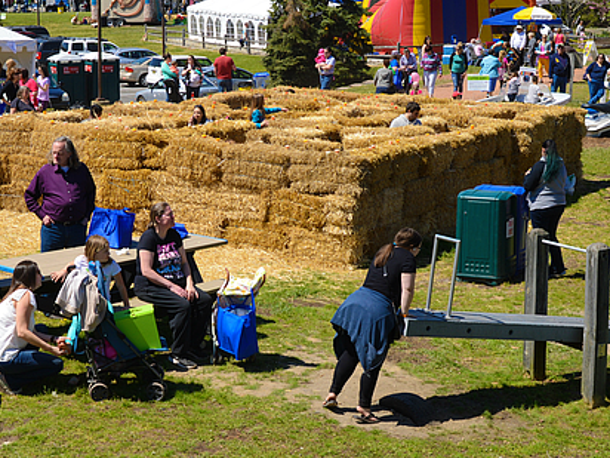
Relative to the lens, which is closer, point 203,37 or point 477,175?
point 477,175

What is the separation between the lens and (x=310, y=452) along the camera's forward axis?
770 centimetres

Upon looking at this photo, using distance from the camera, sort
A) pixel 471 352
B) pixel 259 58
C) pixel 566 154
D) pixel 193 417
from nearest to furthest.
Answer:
pixel 193 417, pixel 471 352, pixel 566 154, pixel 259 58

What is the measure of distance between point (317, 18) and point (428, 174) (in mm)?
27475

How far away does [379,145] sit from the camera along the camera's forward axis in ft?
46.9

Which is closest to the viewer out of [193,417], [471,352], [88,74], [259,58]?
[193,417]

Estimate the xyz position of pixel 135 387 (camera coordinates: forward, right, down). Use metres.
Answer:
(8.85, -1.53, 1.43)

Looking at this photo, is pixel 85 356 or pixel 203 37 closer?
pixel 85 356

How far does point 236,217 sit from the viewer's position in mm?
14356

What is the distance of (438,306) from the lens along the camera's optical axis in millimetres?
12266

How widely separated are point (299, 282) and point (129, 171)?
149 inches

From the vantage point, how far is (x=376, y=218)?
13.9 m

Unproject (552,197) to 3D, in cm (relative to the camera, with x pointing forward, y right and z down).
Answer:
(1302, 314, -40)

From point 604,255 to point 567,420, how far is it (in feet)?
4.67

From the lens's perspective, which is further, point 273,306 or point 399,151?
point 399,151

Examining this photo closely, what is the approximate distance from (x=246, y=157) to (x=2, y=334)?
6.36 m

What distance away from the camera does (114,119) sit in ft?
53.9

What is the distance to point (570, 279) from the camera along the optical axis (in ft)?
43.9

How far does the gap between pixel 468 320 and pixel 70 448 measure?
143 inches

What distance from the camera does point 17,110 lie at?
2151 cm

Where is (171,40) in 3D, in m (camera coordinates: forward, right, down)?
(65.98, -9.04, -12.74)

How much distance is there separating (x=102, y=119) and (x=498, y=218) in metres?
7.13

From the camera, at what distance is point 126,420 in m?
8.12
